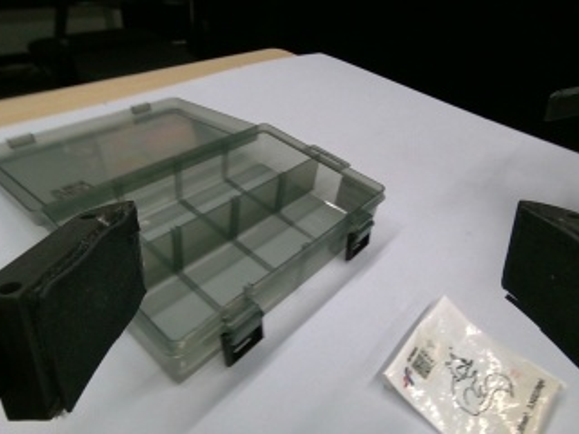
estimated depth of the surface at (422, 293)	0.277 m
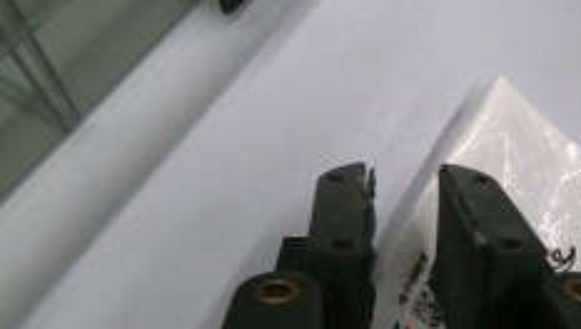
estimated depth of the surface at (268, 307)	0.066 m
